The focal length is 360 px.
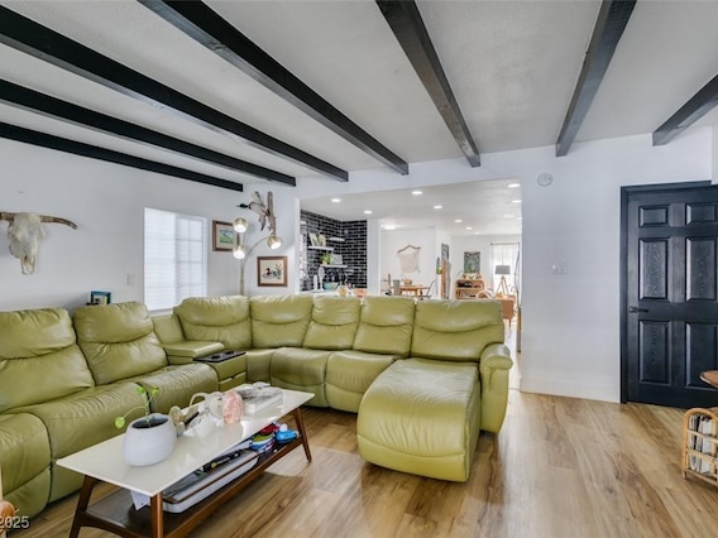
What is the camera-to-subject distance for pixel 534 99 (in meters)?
2.53

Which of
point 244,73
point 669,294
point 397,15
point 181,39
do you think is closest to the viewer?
point 397,15

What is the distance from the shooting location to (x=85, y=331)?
8.91ft

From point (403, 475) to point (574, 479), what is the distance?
1005 mm

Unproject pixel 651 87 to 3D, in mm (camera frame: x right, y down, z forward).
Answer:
(1954, -1209, 2362)

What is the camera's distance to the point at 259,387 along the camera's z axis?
240cm

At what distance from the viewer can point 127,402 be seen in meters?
2.32

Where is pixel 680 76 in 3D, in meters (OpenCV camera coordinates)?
(2.01, -1.20, 2.21)

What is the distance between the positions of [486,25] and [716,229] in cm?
292

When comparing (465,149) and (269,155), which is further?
(269,155)

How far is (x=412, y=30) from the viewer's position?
1585mm

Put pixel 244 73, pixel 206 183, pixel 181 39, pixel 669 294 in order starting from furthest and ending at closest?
pixel 206 183
pixel 669 294
pixel 244 73
pixel 181 39

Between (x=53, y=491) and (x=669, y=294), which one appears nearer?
(x=53, y=491)

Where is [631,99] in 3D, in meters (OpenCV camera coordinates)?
(1.95, -1.21, 2.53)

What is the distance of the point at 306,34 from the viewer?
181 centimetres

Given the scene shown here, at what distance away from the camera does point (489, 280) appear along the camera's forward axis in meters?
10.9

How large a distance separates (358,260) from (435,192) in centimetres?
315

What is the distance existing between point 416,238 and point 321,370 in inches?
254

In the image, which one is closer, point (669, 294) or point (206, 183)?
point (669, 294)

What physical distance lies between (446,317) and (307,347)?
143 centimetres

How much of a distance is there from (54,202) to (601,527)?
4356 millimetres

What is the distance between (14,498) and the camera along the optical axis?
1744 mm

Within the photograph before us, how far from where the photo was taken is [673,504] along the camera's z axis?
1.87m
